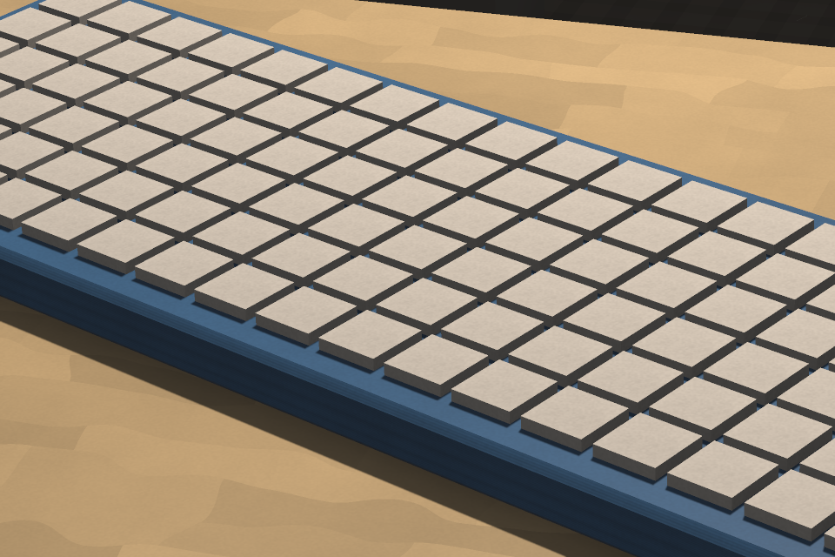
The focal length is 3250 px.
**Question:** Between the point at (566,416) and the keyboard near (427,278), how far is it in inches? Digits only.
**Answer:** 3.0

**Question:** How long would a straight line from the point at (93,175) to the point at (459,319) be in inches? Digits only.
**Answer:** 4.7

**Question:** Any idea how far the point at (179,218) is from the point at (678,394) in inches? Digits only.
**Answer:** 5.7

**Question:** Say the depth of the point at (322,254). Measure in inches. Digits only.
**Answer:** 29.3

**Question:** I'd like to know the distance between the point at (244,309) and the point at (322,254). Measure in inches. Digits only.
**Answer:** 1.2

